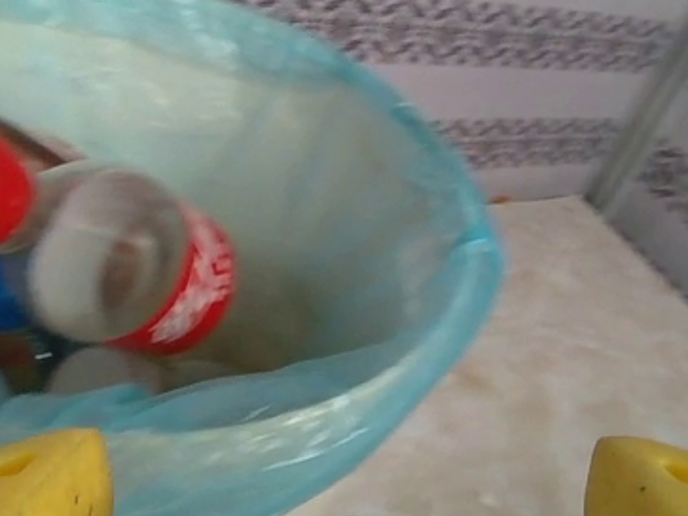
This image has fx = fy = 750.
Are my fingertips within 0.1m of the bin @ column 455, row 245? Answer yes or no.
Answer:
no
